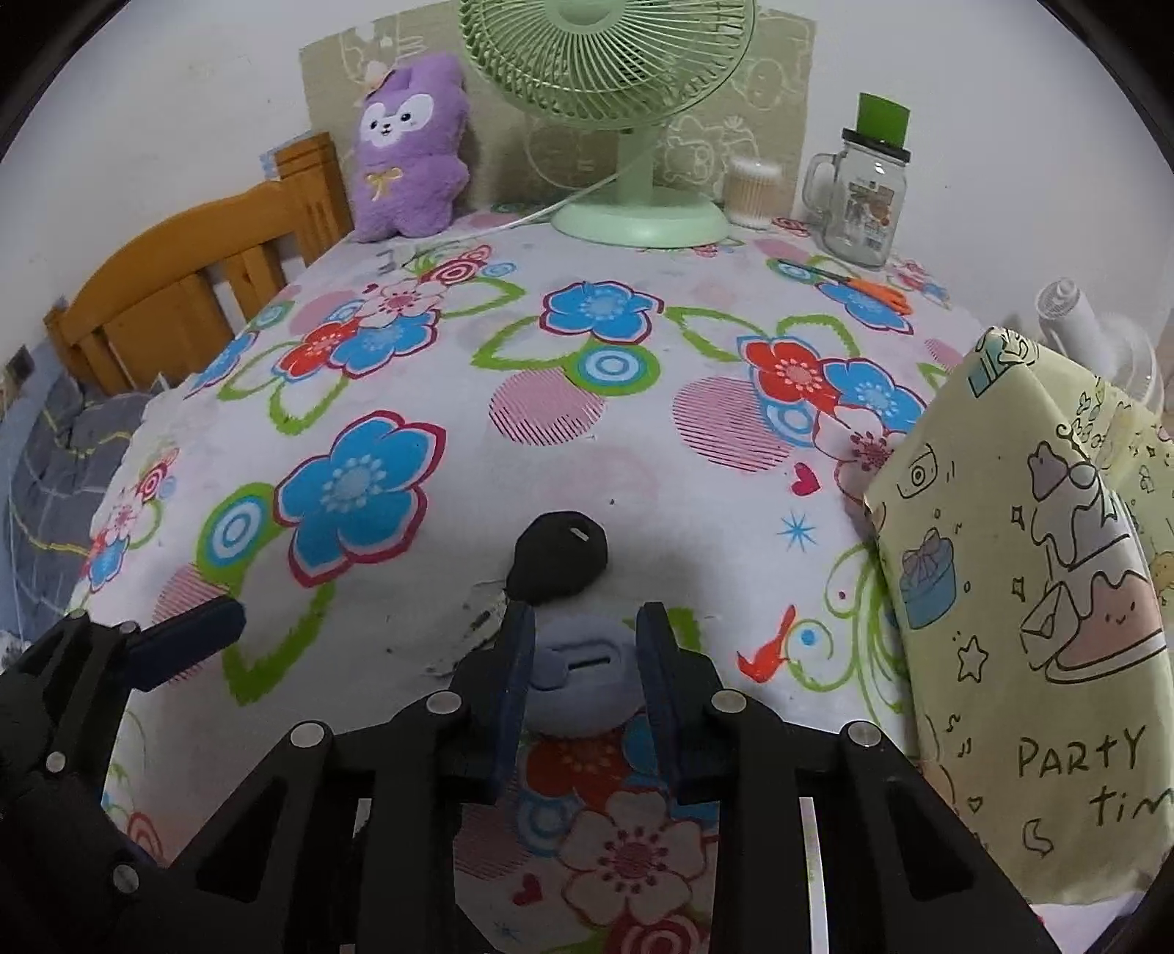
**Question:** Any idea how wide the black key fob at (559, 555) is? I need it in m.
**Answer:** 0.03

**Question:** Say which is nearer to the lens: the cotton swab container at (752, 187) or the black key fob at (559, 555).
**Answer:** black key fob

